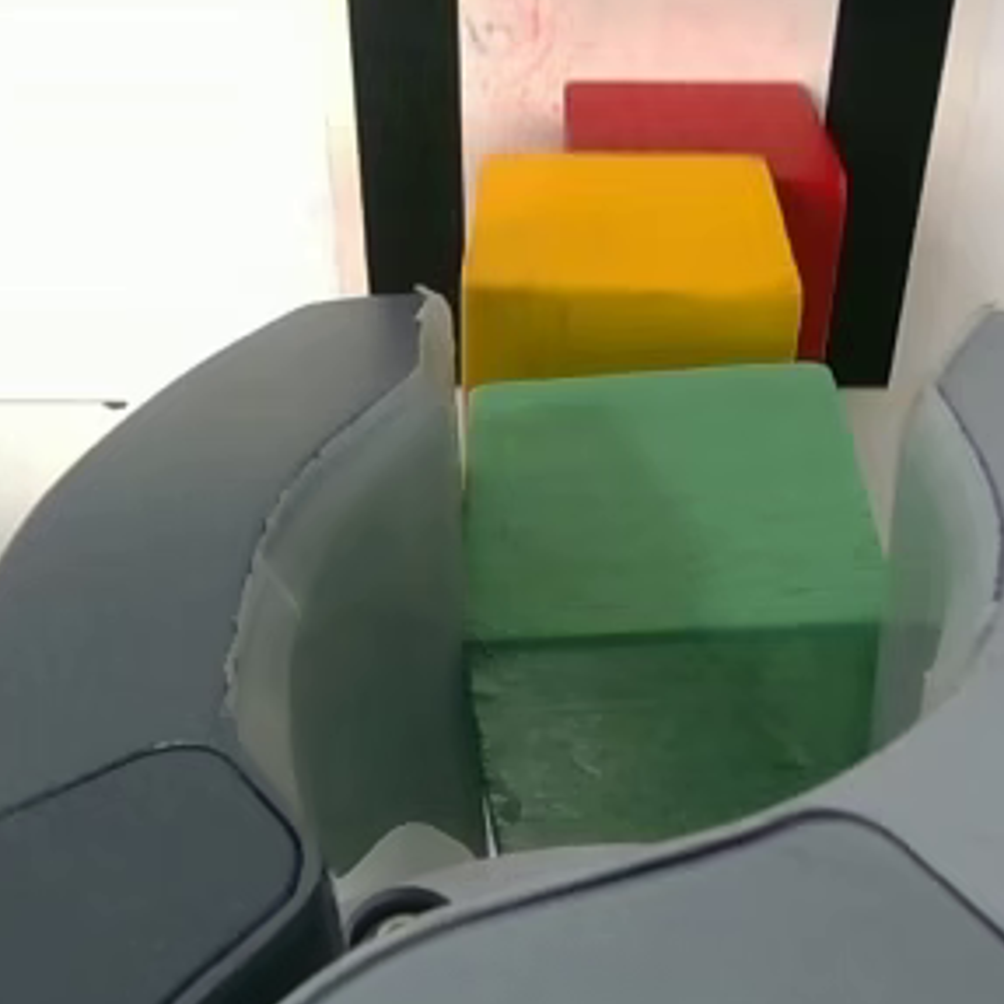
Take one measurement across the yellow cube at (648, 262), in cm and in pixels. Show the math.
Real size ≈ 4.0 cm
Opposite edges: (465, 271), (793, 255)
Apparent size = √((793 − 465)² + (271 − 255)²) = 328 px
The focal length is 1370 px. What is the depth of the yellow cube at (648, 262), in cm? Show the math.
Depth = focal length × real size / apparent size = 1370 × 4.0 / 328 = 16.7 cm
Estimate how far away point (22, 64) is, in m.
0.232
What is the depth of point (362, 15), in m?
0.224
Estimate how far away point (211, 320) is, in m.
0.258
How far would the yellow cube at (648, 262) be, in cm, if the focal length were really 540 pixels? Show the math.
Depth = focal length × real size / apparent size = 540 × 4.0 / 328 = 6.6 cm
